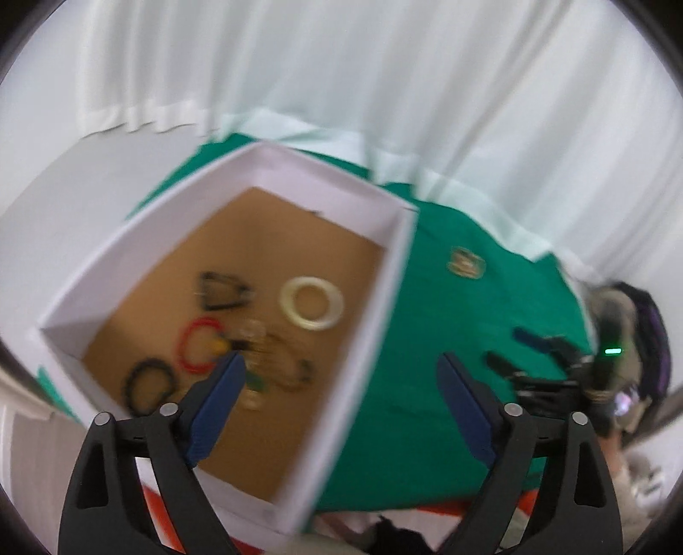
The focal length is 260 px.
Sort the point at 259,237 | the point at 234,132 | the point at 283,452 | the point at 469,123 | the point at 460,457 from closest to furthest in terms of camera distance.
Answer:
the point at 283,452 → the point at 460,457 → the point at 259,237 → the point at 469,123 → the point at 234,132

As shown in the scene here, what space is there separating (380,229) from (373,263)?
0.220 ft

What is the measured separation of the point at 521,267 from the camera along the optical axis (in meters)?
0.638

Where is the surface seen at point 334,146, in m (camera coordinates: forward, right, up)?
(0.634, -0.007, 0.366)

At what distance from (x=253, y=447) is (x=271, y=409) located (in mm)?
51

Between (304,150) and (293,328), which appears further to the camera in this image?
(304,150)

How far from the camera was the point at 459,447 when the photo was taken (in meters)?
0.297

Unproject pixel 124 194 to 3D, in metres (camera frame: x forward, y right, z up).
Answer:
(0.409, -0.466, 0.196)

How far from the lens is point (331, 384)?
0.309m

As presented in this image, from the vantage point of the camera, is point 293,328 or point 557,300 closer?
point 293,328

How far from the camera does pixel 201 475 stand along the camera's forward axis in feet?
0.613

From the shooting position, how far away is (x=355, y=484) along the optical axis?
243 millimetres

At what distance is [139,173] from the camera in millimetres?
457

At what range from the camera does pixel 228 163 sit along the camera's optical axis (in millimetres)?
373

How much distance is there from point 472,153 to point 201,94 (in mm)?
736

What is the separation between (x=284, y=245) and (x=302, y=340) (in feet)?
0.545

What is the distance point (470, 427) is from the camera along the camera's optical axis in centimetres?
7.2
